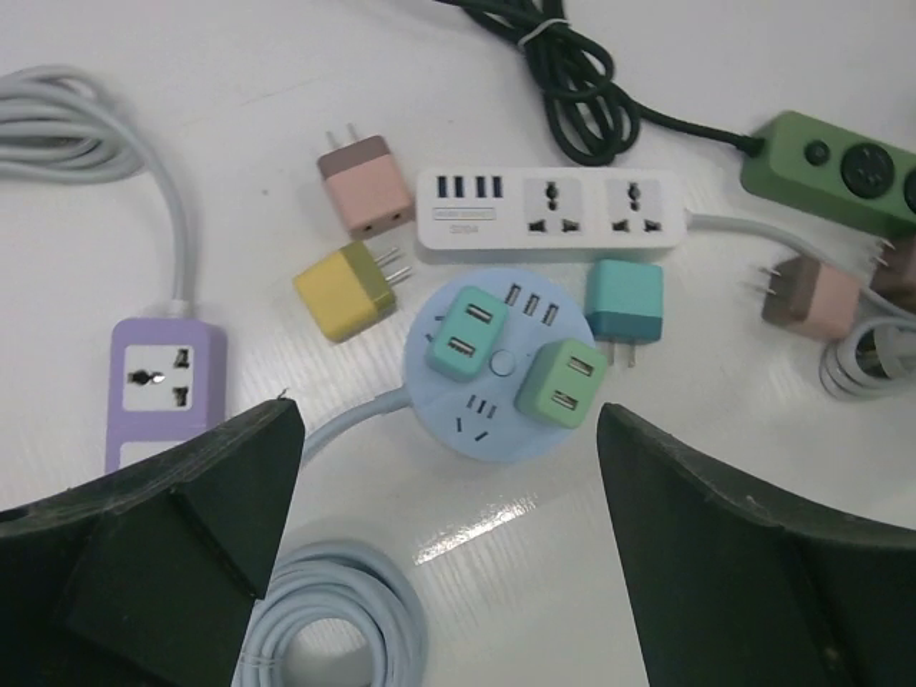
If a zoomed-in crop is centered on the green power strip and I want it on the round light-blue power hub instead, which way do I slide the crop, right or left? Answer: left
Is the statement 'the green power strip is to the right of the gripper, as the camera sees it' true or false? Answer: true
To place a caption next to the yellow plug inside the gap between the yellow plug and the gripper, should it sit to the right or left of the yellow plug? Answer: right
